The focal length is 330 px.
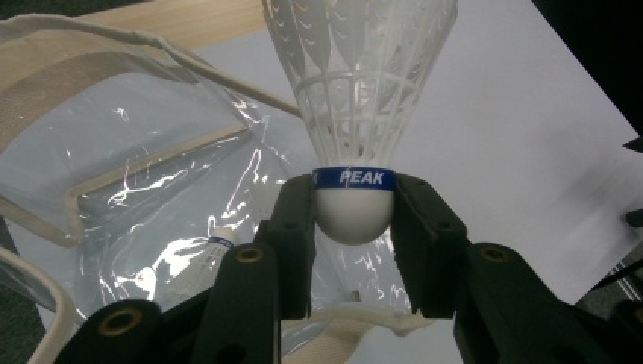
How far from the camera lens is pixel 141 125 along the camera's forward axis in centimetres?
35.2

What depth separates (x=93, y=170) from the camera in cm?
32.7

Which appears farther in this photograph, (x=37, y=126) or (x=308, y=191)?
(x=37, y=126)

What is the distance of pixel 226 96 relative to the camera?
15.22 inches

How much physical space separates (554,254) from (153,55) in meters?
0.501

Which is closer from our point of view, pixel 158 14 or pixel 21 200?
pixel 21 200

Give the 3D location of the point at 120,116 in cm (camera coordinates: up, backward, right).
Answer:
(7.1, -34.9, -21.5)

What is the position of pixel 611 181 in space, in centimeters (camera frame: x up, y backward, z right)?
(0.1, -48.8, 43.3)

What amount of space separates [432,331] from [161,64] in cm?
36.4

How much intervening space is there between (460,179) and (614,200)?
0.256 m

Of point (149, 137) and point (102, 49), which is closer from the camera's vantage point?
point (102, 49)

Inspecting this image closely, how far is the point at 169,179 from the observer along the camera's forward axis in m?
0.343

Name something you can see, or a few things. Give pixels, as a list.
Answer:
- shuttlecock (357,97)

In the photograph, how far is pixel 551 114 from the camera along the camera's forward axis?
50.1cm

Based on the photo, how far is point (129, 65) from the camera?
9.46 inches

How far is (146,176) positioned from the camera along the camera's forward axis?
338 mm

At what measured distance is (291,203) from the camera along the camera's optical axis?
88 mm

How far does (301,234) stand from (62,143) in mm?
362
